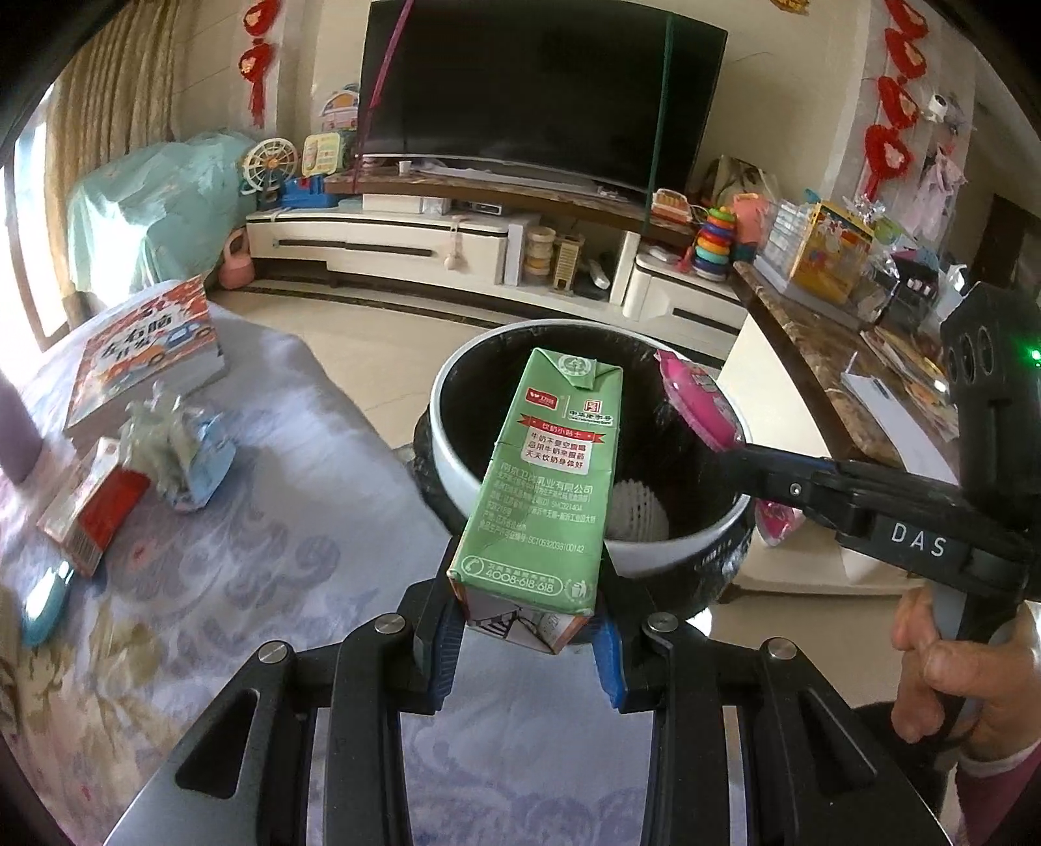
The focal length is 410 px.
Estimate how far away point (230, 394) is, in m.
0.245
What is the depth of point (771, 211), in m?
0.773
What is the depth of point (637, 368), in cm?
29.6
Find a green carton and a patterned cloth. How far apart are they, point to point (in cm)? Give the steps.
Green carton: at (526, 565), depth ≈ 8.6 cm
Patterned cloth: at (312, 539), depth ≈ 18.0 cm
Gap across the image ≈ 10.5 cm
Depth gap = 18.0 - 8.6 = 9.4 cm
Distance = √(gap across the image² + depth gap²) = √(10.5² + 9.4²) = 14.1 cm
